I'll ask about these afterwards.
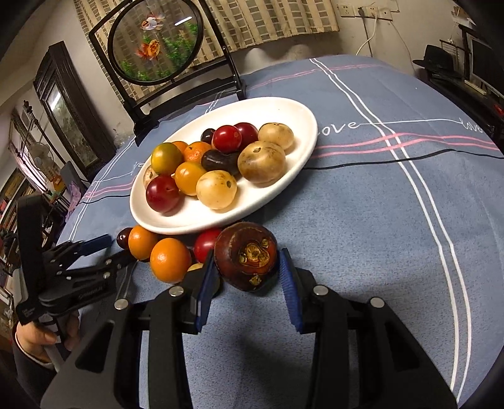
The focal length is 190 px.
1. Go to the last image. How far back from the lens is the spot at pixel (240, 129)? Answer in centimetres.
It's about 20.9 cm away.
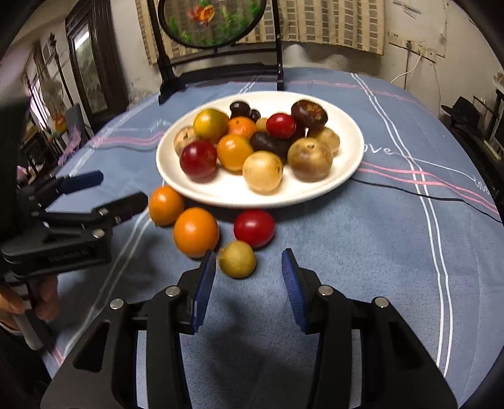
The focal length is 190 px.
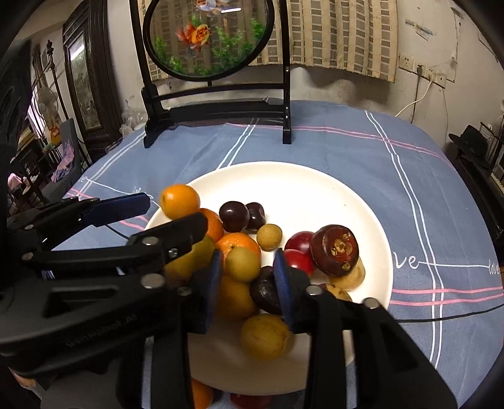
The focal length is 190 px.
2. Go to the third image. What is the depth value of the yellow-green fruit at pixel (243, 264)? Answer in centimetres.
Somewhere near 13.9 cm.
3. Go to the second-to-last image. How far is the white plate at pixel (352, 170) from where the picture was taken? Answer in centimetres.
The white plate at pixel (352, 170) sits about 15.3 cm away.
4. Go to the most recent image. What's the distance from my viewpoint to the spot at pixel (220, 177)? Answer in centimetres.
I'd estimate 24.9 cm.
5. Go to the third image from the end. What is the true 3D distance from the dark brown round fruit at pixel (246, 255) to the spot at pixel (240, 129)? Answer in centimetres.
approx 15.3 cm
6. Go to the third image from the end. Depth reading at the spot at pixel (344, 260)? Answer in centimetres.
It's about 12.0 cm away.
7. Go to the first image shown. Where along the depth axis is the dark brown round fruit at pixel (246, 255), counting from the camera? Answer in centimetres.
The dark brown round fruit at pixel (246, 255) sits about 10.9 cm away.
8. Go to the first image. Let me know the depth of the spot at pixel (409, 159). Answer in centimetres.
Estimated at 14.1 cm.
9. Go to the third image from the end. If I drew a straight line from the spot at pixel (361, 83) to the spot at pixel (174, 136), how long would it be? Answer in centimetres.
Estimated: 36.2 cm.
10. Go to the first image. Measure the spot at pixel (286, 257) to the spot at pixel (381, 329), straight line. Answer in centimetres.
I get 6.8 cm.
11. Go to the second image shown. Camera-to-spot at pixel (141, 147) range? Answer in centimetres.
Close to 29.3 cm.
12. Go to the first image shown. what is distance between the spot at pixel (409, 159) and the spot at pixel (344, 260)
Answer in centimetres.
Straight line: 12.8 cm.
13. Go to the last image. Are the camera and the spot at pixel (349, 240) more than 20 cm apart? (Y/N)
N
